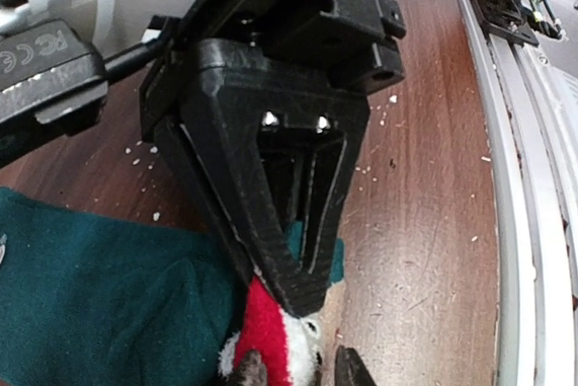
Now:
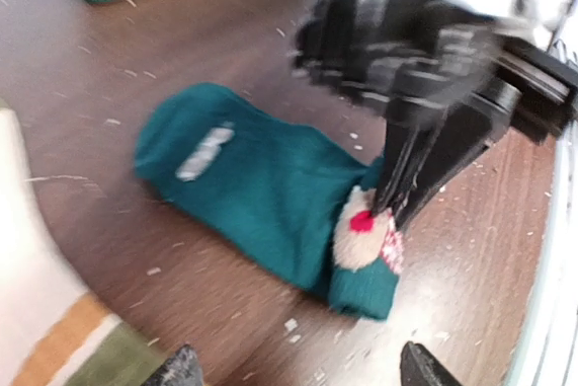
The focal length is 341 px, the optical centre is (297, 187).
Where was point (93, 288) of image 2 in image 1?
out of view
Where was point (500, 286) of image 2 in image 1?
[445, 347]
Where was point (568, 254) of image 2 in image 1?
[540, 233]
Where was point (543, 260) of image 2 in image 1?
[505, 266]
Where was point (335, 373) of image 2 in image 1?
out of view
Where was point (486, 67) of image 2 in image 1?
moved
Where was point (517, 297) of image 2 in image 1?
[477, 348]
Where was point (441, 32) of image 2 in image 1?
moved
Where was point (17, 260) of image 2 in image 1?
out of view
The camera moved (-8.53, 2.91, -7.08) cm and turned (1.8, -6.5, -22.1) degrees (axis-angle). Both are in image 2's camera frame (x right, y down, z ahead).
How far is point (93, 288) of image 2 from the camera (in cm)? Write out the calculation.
Match in image 1: out of view, so can't triangulate
Depth by eye ≈ 14.1 cm
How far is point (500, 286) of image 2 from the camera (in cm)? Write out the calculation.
Match in image 1: (445, 347)
Lens distortion: too large to triangulate
Depth by eye ≈ 18.6 cm
